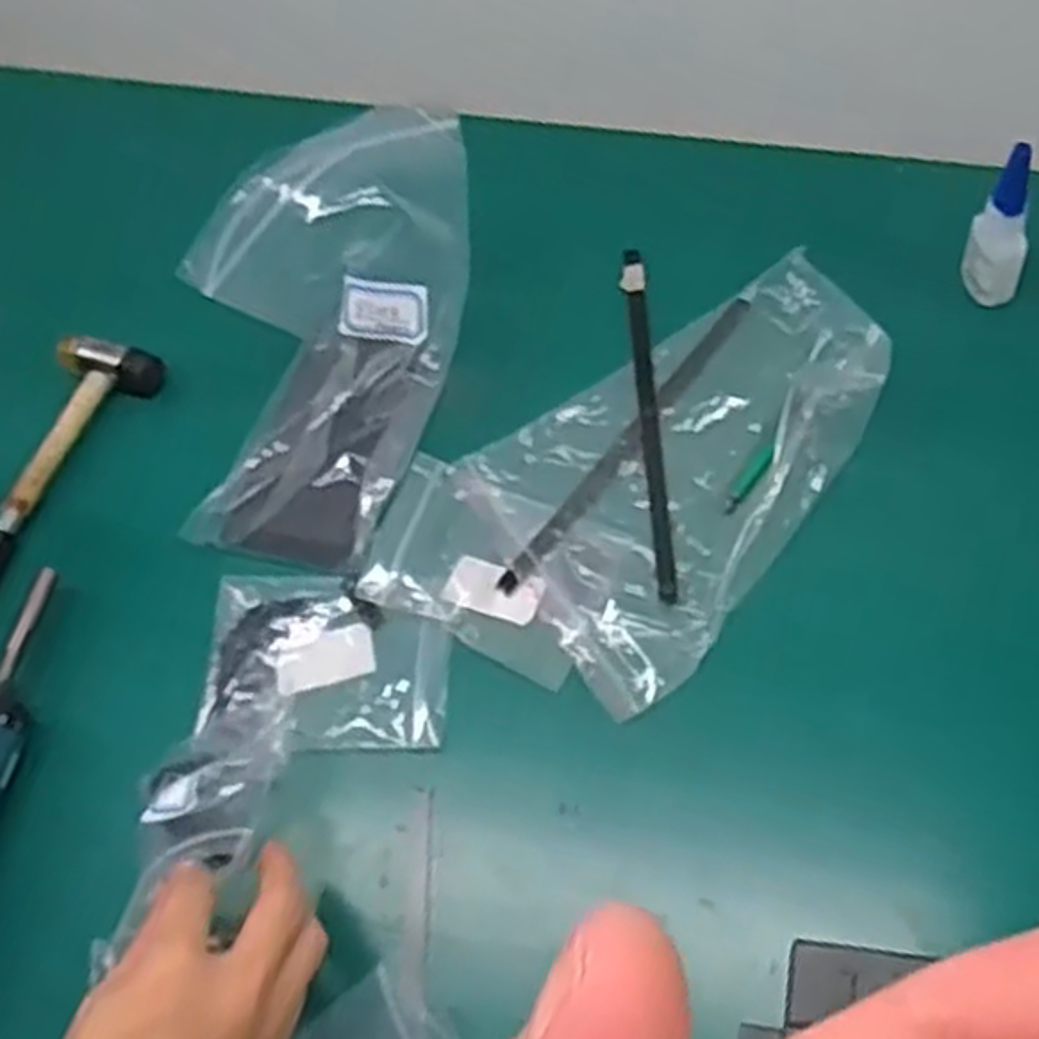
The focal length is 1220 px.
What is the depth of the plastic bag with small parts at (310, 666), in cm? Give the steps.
Edges: (209, 661), (448, 661)
True size: about 12.1 cm
Size in the image = 448 - 209 = 239 px
Depth = focal length * true size / size in the image = 1220 * 12.1 / 239 = 61.8 cm
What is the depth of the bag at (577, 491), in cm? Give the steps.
Edges: (800, 251), (500, 664)
True size: about 27.1 cm
Size in the image = sqrt((800 - 500)^2 + (664 - 251)^2) = 510 px
Depth = focal length * true size / size in the image = 1220 * 27.1 / 510 = 64.8 cm
